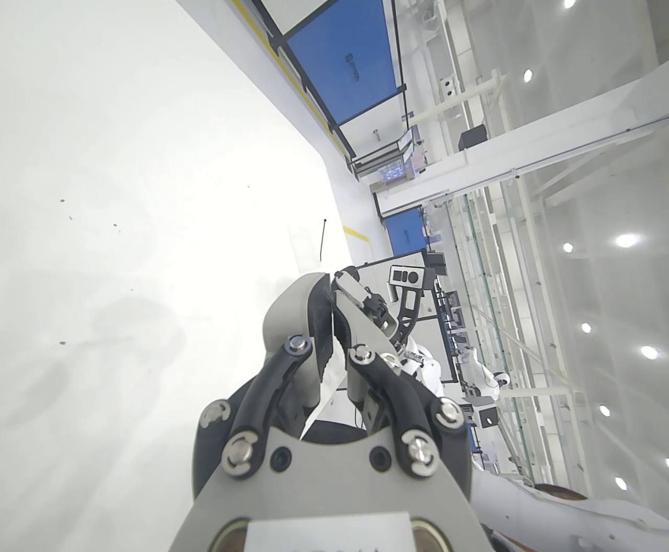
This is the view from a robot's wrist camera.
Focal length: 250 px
Depth order question: does the thin black strip at (x=322, y=241) come after the spot at (x=542, y=54) going away from the camera? (yes/no)
Answer: no
Determine the distance from the spot at (x=509, y=258) to the thin black strip at (x=322, y=241). In meters, please.
Answer: 4.59
How far off is the spot at (x=545, y=272) from the spot at (x=542, y=54)? In meters, please.
Answer: 2.79
Need to know if the spot at (x=129, y=254) is further from the camera than the spot at (x=509, y=258). (yes/no)
Answer: no
Q: distance between the spot at (x=553, y=325) and the spot at (x=129, y=254)? In meters, please.
Answer: 4.98
What's the z-distance of the spot at (x=545, y=272) from the camera? In meters, please.
Answer: 3.58
Estimate the distance between the camera and the spot at (x=477, y=45). In meters, please.
Answer: 3.18
